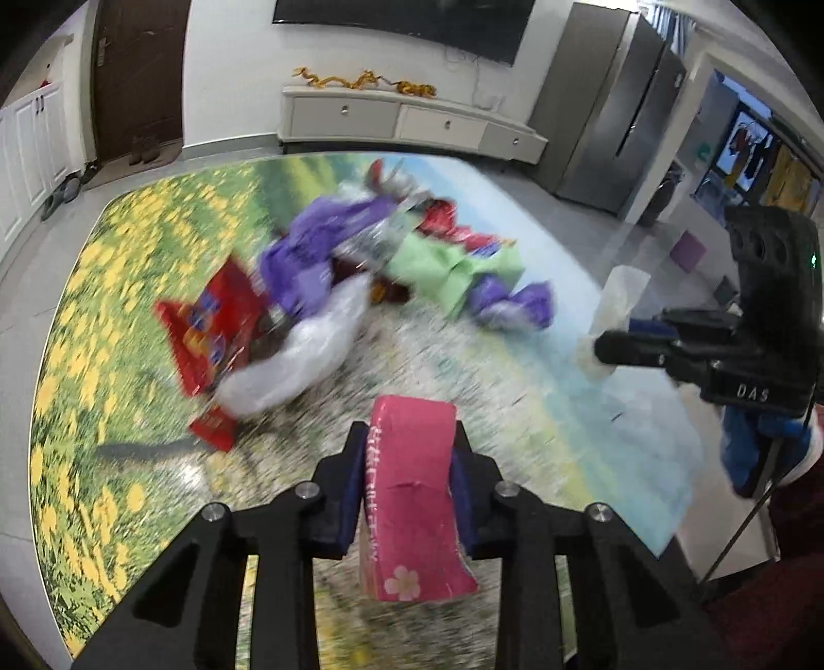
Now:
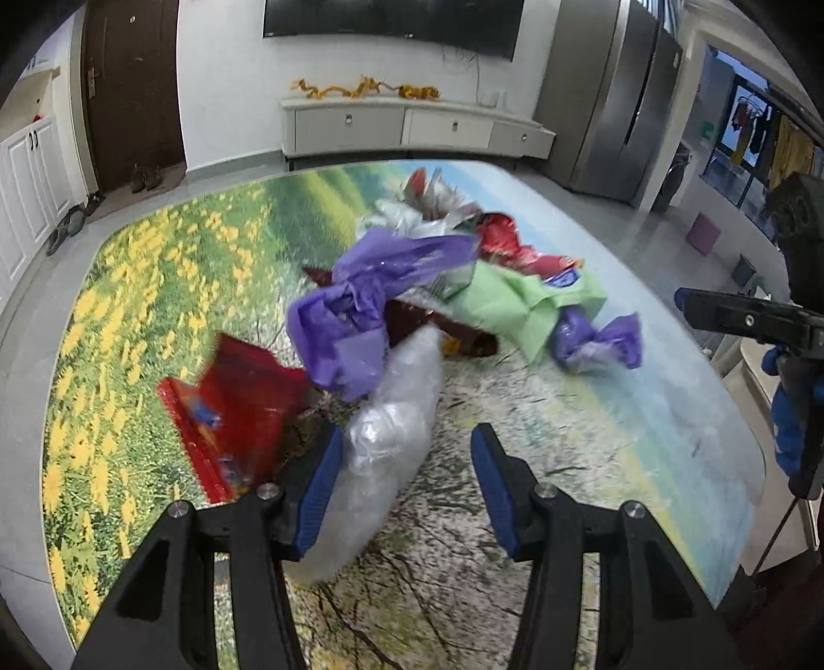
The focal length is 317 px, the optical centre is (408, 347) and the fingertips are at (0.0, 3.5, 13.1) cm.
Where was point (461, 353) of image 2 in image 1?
[387, 299]
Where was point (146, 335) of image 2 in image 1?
[143, 276]
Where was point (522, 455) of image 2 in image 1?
[429, 385]
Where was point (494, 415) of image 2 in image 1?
[410, 349]
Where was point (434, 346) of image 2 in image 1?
[365, 288]
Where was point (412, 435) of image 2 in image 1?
[331, 339]
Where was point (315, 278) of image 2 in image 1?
[282, 234]
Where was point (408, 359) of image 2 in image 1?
[344, 293]
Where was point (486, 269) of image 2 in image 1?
[416, 237]
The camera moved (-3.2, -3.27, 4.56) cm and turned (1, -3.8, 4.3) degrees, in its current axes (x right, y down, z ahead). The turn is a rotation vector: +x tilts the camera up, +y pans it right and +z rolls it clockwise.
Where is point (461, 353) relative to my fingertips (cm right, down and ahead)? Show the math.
In image 1: (387, 299)
Lens distortion: small
Corrected for the turn = (387, 299) rotated by (-1, 3.8, -4.3) degrees = (405, 306)
Parallax in x = 405 − 461 = -56 px
Pixels from centre = 405 − 408 = -3 px
Depth = (focal length × move right − pixels from centre × move ahead) ÷ parallax = (317 × (-3.2) − (-3) × 4.56) ÷ (-56) = (-1014.4 − (-13.68)) ÷ (-56) = -1000.72 ÷ (-56) = 17.9 cm
Right of the camera = (x − centre x) × depth ÷ focal length = (461 − 408) × 17.9 ÷ 317 = 3.0 cm
Down from the camera = (y − centre y) × depth ÷ focal length = (353 − 347) × 17.9 ÷ 317 = 0.3 cm
From the fingertips = (right, down, depth) − fingertips = (3.0, 0.3, 17.9) − (0.0, 3.5, 13.1) = (3.0, -3.2, 4.8) cm
Between the fingers? no
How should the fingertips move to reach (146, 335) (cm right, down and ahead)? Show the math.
In image 1: (143, 276)
Lens distortion: too large to triangulate
Depth ≈ 16.7 cm
Right of the camera ≈ -18.5 cm
Down from the camera ≈ -0.9 cm
From the fingertips = (right, down, depth) − fingertips = (-18.5, -0.9, 16.7) − (0.0, 3.5, 13.1) = (-18.5, -4.4, 3.6) cm
Between the fingers? no
